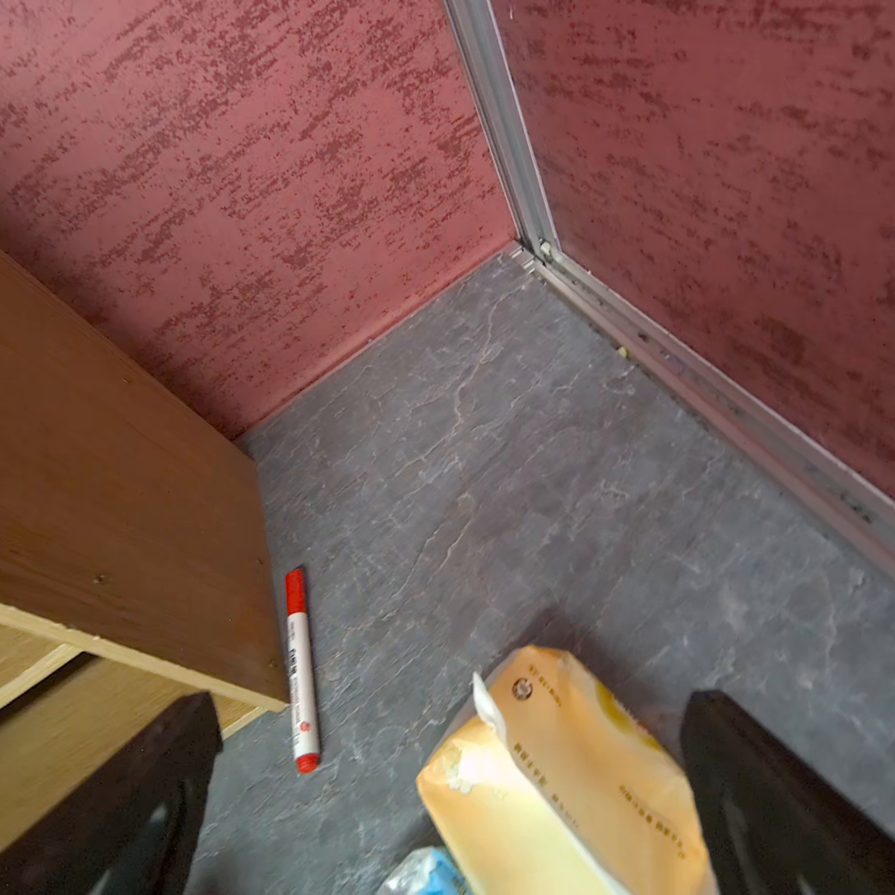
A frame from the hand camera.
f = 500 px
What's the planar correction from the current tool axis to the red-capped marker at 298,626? 11.6 centimetres to the left and 21.5 centimetres down
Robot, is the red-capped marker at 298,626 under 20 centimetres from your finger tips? nope
